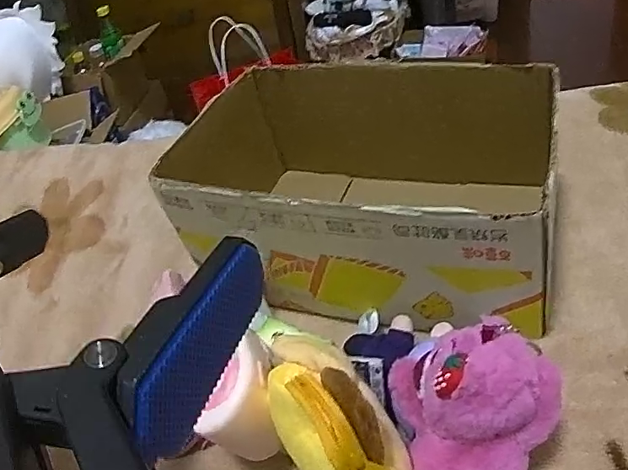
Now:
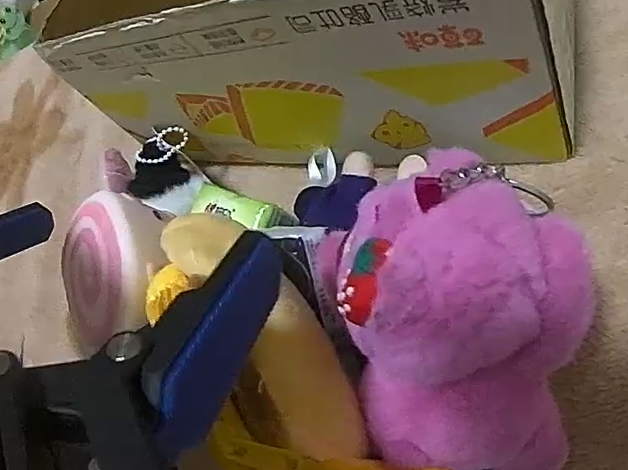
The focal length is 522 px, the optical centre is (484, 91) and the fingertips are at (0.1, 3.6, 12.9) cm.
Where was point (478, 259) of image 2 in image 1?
[510, 368]
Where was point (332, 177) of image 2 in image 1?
[374, 330]
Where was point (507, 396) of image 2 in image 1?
[509, 457]
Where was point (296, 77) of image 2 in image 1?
[377, 260]
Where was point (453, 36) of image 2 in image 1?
[492, 254]
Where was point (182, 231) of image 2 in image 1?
[298, 343]
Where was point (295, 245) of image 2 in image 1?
[362, 366]
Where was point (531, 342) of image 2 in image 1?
[529, 421]
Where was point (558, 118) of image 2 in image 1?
[541, 310]
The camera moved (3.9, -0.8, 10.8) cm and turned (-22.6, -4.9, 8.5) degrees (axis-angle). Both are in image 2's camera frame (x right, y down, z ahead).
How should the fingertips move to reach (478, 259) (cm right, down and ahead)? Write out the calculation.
Match in image 1: (510, 368)
Lens distortion: too large to triangulate
Depth by eye: about 10.2 cm
Right of the camera = (x - centre x) * depth / focal length = (478 - 484) * 10.2 / 522 = -0.1 cm
Down from the camera = (y - centre y) * depth / focal length = (259 - 91) * 10.2 / 522 = 3.3 cm
Offset = (right, down, depth) - fingertips = (-0.1, 3.3, 10.2) - (0.1, 3.6, 12.9) = (-0.2, -0.3, -2.7) cm
Between the fingers? maybe
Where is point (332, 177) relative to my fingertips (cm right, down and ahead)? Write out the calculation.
Match in image 1: (374, 330)
Lens distortion: large, but it mostly cancels out here
Without the rotation = (374, 330) rotated by (22.6, 4.9, -8.5) degrees = (447, 117)
Disparity in x = 447 - 332 = 115 px
Pixels from centre = 447 - 484 = -37 px
Depth = (focal length * move right - pixels from centre * move ahead) / disparity = (522 * 3.9 - (-37) * 10.8) / 115 = (2035.8 - (-399.6)) / 115 = 2435.4 / 115 = 21.2 cm
Right of the camera: about -6.4 cm
Down from the camera: about 3.6 cm
Offset = (right, down, depth) - fingertips = (-6.4, 3.6, 21.2) - (0.1, 3.6, 12.9) = (-6.5, 0.0, 8.3) cm
Between the fingers? no
